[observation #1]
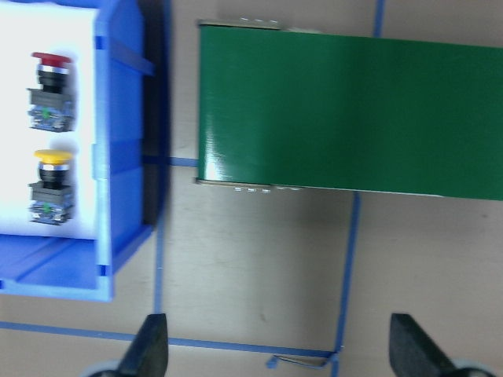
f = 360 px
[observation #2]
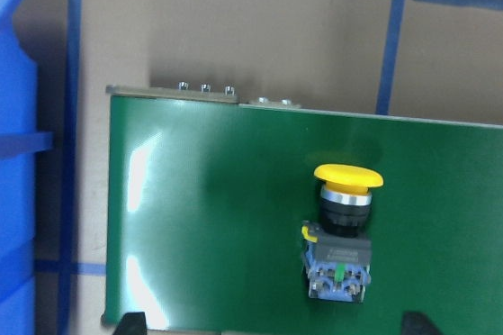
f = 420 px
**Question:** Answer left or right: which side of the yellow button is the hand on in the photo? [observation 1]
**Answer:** right

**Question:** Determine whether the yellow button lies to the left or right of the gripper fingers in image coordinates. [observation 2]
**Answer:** right

